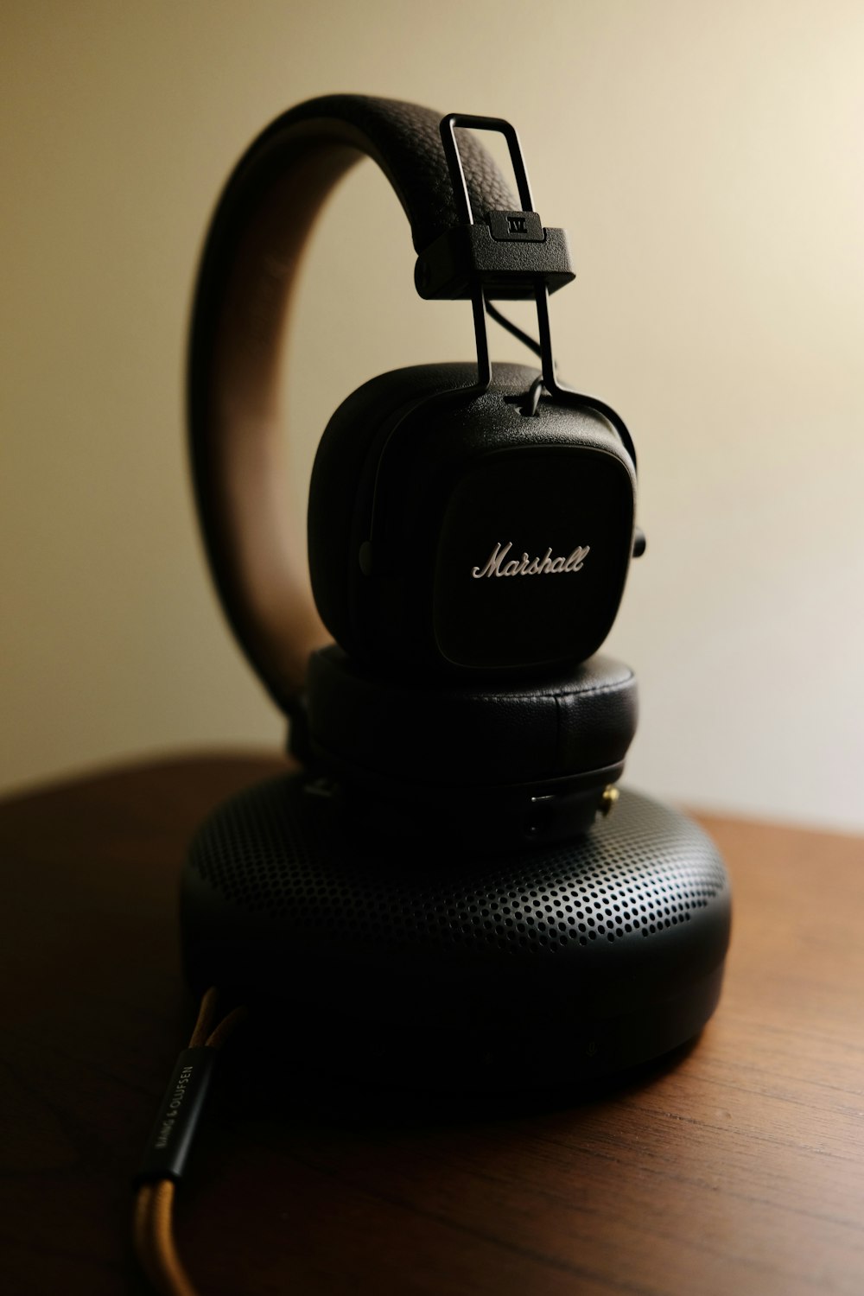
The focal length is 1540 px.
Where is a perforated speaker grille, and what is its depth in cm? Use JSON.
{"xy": [457, 889], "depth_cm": 33.4}
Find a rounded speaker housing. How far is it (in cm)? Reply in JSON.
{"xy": [457, 943], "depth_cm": 32.4}
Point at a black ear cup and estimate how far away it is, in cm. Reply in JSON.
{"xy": [466, 749], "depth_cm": 33.7}
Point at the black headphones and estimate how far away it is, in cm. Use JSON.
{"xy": [417, 505], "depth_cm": 32.3}
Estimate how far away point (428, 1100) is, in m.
0.33
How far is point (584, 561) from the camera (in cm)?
34.1
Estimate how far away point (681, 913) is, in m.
0.34
